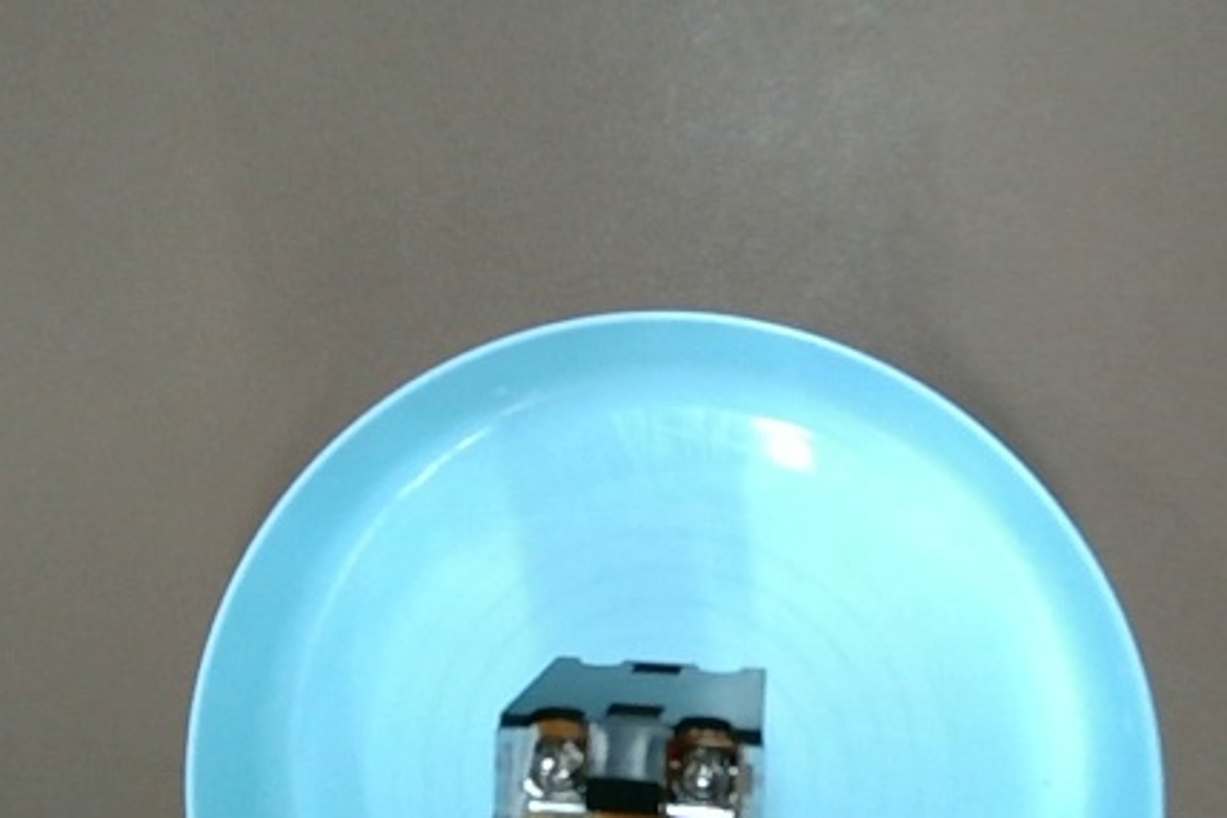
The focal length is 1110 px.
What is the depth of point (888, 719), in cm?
22.2
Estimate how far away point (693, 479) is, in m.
0.222
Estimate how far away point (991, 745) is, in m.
0.219
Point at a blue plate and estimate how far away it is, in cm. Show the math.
Pixel: (699, 490)
Endpoints: (205, 661), (1140, 668)
Apparent size = sqrt((1140 - 205)^2 + (668 - 661)^2) = 935 px
True size: about 17.8 cm
Distance from the camera = focal length * true size / apparent size = 1110 * 17.8 / 935 = 21.1 cm
